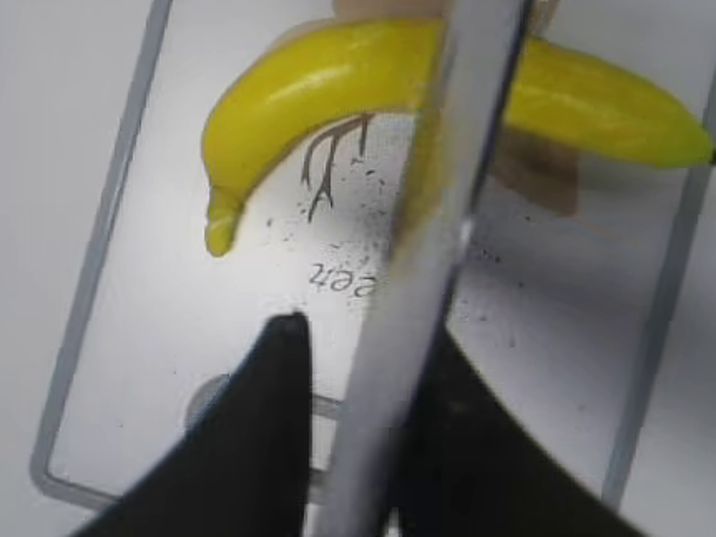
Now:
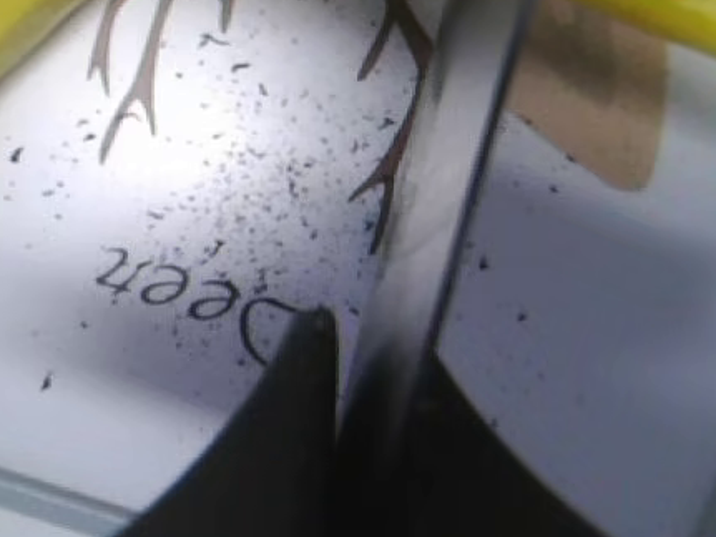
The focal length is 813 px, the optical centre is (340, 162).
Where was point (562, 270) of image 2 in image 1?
[538, 260]
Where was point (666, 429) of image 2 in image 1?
[606, 344]
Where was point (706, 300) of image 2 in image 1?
[617, 271]
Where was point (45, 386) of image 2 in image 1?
hidden
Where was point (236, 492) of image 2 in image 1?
on the gripper
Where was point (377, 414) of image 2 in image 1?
on the gripper
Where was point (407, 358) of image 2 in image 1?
on the gripper
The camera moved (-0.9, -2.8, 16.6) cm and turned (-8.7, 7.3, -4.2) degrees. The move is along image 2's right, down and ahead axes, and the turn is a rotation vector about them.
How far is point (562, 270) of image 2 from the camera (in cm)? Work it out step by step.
In image 1: (538, 260)
Lens distortion: small
Without the rotation = (538, 260) rotated by (8.7, -7.3, 4.2) degrees = (427, 145)
Disparity in x = 427 − 562 = -135 px
Pixels from centre = 427 − 340 = 87 px
Depth = (focal length × move right − pixels from centre × move ahead) ÷ disparity = (813 × (-0.9) − 87 × 16.6) ÷ (-135) = (-731.7 − 1444.2) ÷ (-135) = -2175.9 ÷ (-135) = 16.1 cm
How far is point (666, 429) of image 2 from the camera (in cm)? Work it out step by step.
In image 1: (606, 344)
Lens distortion: small
Without the rotation = (606, 344) rotated by (8.7, -7.3, 4.2) degrees = (482, 228)
Disparity in y = 228 − 429 = -201 px
Pixels from centre = 228 − 162 = 66 px
Depth = (focal length × move down − pixels from centre × move ahead) ÷ disparity = (813 × (-2.8) − 66 × 16.6) ÷ (-201) = (-2276.4 − 1095.6) ÷ (-201) = -3372 ÷ (-201) = 16.8 cm
